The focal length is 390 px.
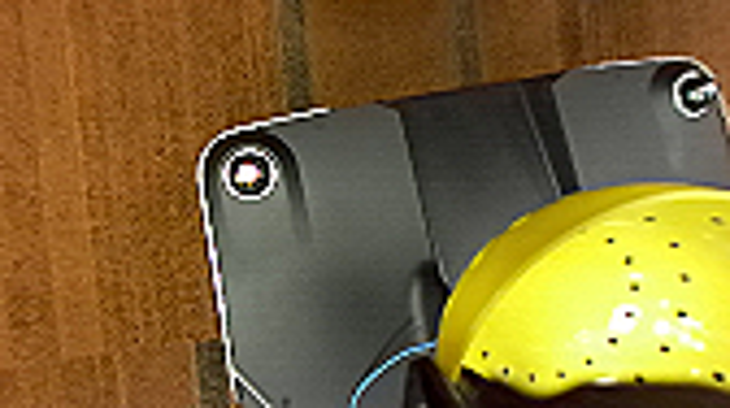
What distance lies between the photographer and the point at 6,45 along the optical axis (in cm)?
61.6

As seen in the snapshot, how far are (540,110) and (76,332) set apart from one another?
0.774m

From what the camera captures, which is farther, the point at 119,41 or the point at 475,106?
the point at 119,41

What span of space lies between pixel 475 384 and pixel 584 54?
2.711 feet

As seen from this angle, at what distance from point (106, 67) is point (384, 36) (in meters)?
0.465

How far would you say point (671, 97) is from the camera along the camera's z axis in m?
0.492

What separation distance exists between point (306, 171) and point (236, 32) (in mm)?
380

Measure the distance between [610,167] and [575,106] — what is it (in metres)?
0.087

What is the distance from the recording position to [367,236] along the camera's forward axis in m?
0.433

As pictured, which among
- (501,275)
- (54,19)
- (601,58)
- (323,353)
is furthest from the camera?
(601,58)

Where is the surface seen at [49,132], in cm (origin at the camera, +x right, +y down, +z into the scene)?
(-50.1, -11.4, 62.6)

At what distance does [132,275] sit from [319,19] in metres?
0.535

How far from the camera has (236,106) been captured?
0.668m

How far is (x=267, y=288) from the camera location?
415 millimetres

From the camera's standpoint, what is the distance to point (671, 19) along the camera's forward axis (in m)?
0.805

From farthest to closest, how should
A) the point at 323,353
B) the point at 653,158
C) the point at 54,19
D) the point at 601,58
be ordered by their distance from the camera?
the point at 601,58 → the point at 54,19 → the point at 653,158 → the point at 323,353

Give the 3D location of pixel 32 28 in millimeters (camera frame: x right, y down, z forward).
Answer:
(-525, -278, 621)

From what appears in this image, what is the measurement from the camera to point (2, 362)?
618 millimetres

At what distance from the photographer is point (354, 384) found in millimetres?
403

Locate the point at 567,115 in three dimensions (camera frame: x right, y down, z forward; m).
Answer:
(0.249, -0.110, 0.486)

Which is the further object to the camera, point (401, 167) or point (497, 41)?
point (497, 41)

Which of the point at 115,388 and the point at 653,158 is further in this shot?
the point at 115,388

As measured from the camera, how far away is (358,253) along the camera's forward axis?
0.429 meters
